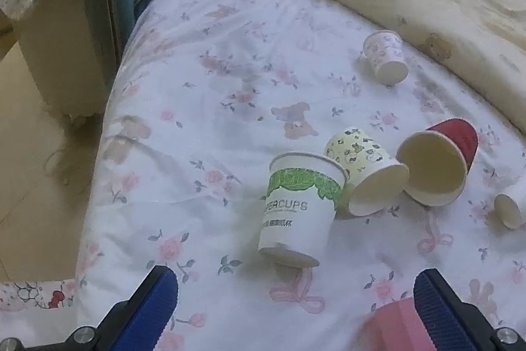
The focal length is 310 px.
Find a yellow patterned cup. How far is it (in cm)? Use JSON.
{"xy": [365, 170], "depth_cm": 27.0}
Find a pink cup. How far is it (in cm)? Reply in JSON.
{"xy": [403, 335], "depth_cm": 21.3}
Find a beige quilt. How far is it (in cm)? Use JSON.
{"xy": [468, 10], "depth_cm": 63.1}
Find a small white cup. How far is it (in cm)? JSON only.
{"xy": [525, 195], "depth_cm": 31.0}
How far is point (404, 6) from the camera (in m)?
0.52
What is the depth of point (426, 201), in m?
0.33
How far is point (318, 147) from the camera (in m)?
0.35
